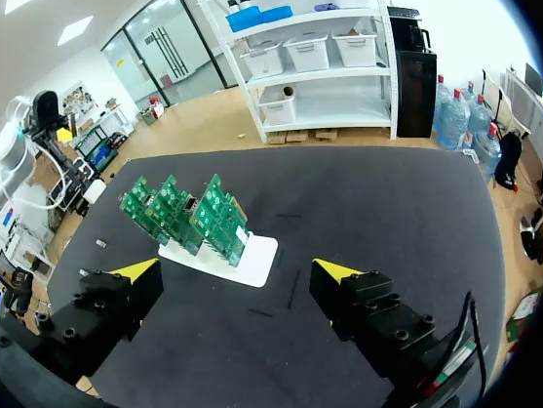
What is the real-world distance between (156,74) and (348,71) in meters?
3.665

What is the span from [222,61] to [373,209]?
132.19 inches

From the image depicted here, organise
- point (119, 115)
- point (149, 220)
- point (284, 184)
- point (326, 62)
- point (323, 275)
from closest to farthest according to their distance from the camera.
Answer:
point (323, 275) < point (149, 220) < point (284, 184) < point (326, 62) < point (119, 115)

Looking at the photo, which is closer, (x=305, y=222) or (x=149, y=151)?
(x=305, y=222)

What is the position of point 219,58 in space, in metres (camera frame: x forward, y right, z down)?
(2.580, -0.745, -2.298)

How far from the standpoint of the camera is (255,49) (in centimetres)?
115.7

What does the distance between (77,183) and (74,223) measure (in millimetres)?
1126

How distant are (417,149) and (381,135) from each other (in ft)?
4.231

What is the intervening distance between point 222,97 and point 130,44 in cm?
237.5

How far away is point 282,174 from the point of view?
1.327ft

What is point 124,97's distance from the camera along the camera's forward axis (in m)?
3.243

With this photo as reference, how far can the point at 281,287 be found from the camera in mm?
268

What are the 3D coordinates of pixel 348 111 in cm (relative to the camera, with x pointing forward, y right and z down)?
(143.8, 63.1, -71.1)

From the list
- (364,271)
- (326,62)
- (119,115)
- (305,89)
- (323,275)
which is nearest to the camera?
(323,275)

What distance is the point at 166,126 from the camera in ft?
9.448

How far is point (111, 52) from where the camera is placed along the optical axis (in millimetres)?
2399

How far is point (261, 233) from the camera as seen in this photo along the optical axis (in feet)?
1.087

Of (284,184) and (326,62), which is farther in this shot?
(326,62)

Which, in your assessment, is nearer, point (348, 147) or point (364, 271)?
point (364, 271)

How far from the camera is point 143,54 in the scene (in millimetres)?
2509

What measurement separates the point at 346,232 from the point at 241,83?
141.1cm

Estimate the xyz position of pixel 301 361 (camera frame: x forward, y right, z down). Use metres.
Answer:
(0.194, 0.044, 0.191)

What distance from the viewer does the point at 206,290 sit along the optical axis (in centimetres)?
29.2
